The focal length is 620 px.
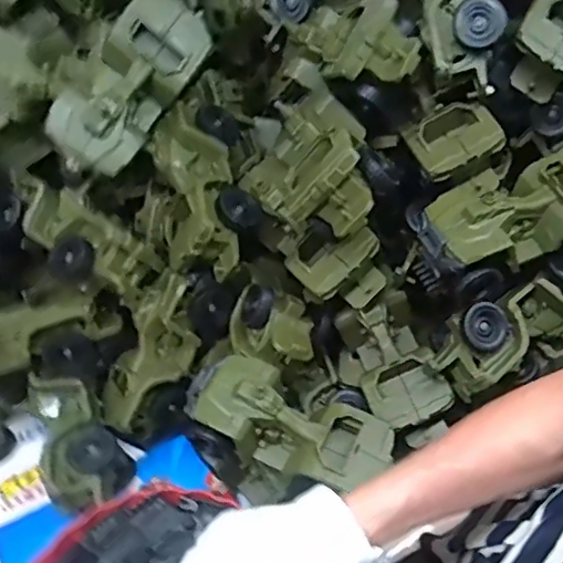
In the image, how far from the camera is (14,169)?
2.408ft

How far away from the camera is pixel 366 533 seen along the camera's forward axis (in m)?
0.348

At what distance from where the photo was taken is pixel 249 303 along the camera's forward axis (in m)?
0.600

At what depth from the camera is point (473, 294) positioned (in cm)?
52.9

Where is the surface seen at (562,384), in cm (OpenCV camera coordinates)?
(18.8, 6.9, 38.7)

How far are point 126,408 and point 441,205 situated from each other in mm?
363

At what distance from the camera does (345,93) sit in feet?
1.982

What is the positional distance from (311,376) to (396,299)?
0.419 ft

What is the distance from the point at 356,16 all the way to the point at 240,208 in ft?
0.657

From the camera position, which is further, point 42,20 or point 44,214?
point 42,20

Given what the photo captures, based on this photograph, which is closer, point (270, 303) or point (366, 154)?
point (366, 154)

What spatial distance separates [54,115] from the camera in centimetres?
61.5

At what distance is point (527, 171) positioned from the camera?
542 mm

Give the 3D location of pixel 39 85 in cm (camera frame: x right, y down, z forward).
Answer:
(-22.5, -18.3, 65.6)

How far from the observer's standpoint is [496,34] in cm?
52.1

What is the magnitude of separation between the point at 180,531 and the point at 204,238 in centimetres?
26.8

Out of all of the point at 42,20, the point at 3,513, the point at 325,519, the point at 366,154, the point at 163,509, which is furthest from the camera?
the point at 42,20

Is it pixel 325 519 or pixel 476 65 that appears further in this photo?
pixel 476 65

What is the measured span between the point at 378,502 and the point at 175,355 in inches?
13.82

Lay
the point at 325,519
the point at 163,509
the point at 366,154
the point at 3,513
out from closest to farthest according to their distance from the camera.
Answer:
the point at 325,519
the point at 366,154
the point at 163,509
the point at 3,513

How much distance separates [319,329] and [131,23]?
331 millimetres

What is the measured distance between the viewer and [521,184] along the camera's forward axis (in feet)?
1.763

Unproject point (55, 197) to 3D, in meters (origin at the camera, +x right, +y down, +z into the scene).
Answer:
(-0.215, -0.078, 0.660)
